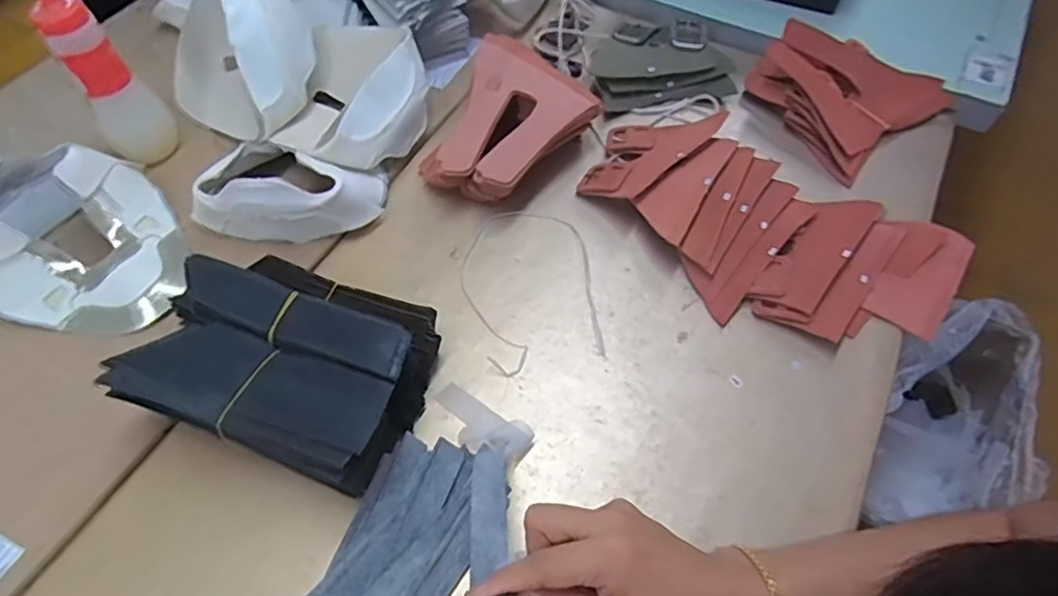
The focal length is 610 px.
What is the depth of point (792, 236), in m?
0.586
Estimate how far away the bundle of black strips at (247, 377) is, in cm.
49.7
